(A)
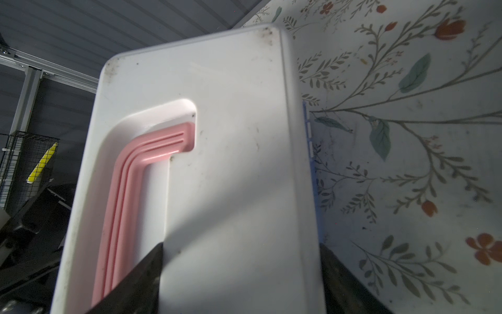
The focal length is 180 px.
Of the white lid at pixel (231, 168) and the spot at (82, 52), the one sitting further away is the spot at (82, 52).
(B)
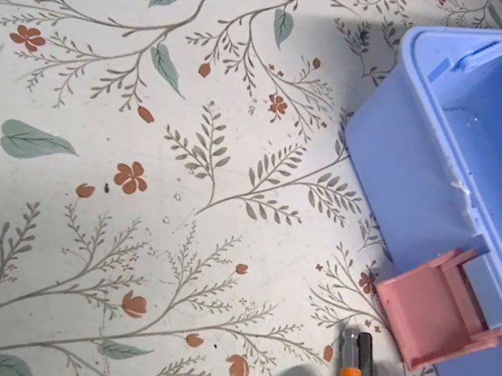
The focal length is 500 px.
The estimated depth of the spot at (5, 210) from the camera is 8.6 inches.
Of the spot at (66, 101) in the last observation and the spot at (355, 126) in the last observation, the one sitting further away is the spot at (355, 126) in the last observation.
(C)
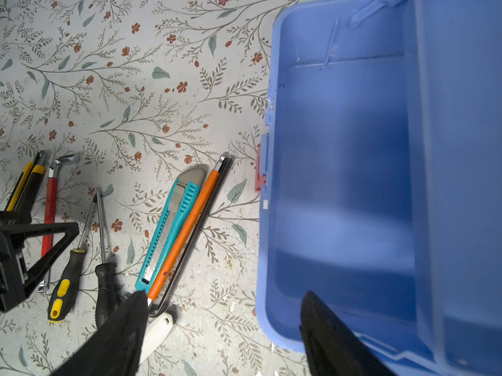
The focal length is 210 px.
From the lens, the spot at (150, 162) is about 10.8 inches away.
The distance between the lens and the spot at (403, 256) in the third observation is 8.6 inches.
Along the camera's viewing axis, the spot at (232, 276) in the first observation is 3.0 inches out.
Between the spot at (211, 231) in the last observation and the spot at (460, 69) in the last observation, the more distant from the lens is the spot at (211, 231) in the last observation.
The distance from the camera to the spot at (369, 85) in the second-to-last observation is 14.2 inches.
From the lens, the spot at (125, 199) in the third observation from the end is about 3.9 inches away.
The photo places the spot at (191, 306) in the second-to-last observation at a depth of 9.2 inches.
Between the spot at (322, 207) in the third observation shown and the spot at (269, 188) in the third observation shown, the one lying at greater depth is the spot at (322, 207) in the third observation shown.
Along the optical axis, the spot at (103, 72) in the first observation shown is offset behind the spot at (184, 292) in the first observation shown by 1.3 inches.
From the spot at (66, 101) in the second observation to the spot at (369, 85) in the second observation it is 8.0 inches.
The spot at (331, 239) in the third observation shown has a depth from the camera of 9.0 inches.
